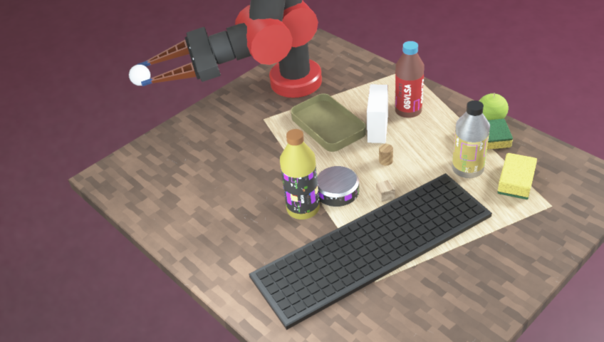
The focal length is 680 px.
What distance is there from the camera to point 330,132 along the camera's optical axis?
57.30 inches

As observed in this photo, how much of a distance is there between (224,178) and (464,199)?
47.5cm

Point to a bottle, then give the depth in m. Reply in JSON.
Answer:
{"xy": [471, 142], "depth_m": 1.264}

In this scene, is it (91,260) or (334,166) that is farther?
(91,260)

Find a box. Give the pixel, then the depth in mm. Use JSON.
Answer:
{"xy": [377, 113], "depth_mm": 1370}

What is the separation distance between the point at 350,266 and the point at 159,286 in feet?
3.648

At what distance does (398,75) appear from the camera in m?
1.416

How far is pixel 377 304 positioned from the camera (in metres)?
1.130

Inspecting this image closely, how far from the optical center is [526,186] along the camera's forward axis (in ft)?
4.116

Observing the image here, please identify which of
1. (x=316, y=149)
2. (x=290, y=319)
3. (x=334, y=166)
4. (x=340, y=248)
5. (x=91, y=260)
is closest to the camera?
(x=290, y=319)

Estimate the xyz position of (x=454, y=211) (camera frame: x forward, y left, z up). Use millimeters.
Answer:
(1244, -277, -73)

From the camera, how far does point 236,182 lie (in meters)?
1.372

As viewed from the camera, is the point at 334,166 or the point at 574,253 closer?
the point at 574,253

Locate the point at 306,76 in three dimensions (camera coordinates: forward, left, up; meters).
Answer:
(1.560, -0.011, 0.216)

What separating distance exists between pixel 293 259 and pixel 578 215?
52.3 cm

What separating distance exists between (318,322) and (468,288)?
0.257 metres

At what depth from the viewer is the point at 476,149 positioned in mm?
1275

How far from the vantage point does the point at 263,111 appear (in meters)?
1.535

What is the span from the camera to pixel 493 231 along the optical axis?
1224 mm
